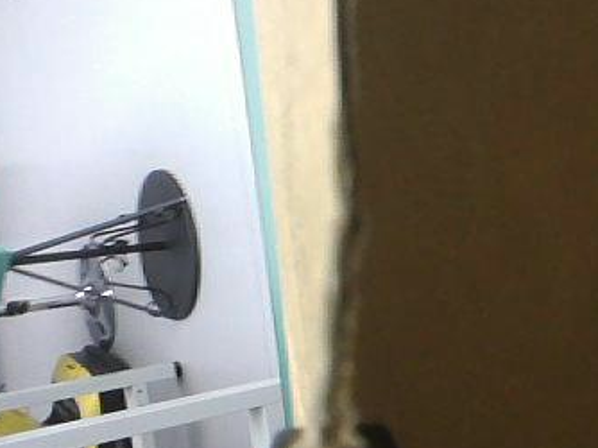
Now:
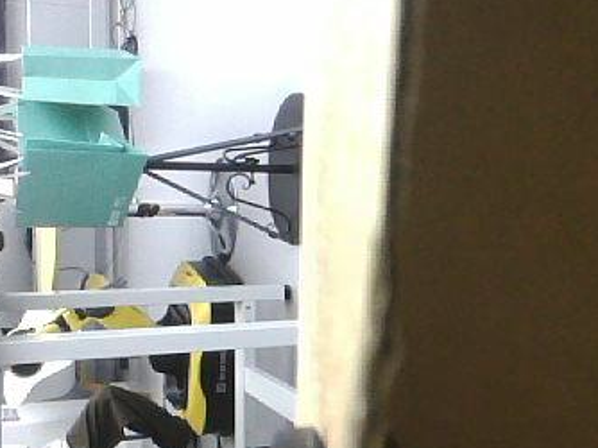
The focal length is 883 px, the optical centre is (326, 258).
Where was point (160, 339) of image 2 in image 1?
[49, 439]
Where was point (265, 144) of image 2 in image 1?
[133, 224]
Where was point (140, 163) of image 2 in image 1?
[4, 261]
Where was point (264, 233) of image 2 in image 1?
[144, 313]
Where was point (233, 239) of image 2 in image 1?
[113, 324]
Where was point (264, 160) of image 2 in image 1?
[133, 240]
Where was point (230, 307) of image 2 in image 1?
[119, 394]
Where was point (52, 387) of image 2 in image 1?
out of view
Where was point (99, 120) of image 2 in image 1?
out of view
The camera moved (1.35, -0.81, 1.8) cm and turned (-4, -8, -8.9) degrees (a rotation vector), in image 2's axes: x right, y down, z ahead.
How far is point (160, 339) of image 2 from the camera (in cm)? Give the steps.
Match in image 1: (49, 439)
Lens distortion: small
Without the rotation = (49, 439) rotated by (4, 8, 8.9) degrees = (163, 337)
Disparity in x = 163 - 160 = 3 px, too small to triangulate
Estimated depth ~ 178.3 cm
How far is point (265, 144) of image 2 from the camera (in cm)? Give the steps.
Match in image 1: (133, 224)
Lens distortion: small
Without the rotation = (133, 224) rotated by (4, 8, 8.9) degrees = (270, 144)
Disparity in x = 270 - 265 = 5 px, too small to triangulate
Estimated depth ~ 280.7 cm
